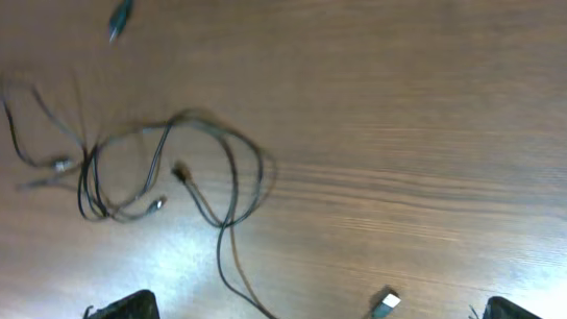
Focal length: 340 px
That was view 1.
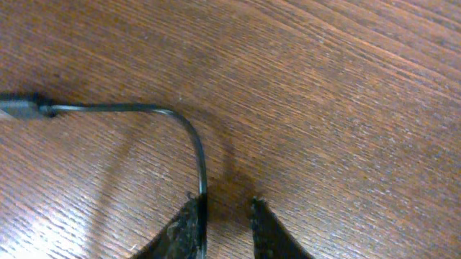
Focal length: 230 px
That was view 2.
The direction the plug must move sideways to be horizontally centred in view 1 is left.
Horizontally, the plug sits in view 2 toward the left.
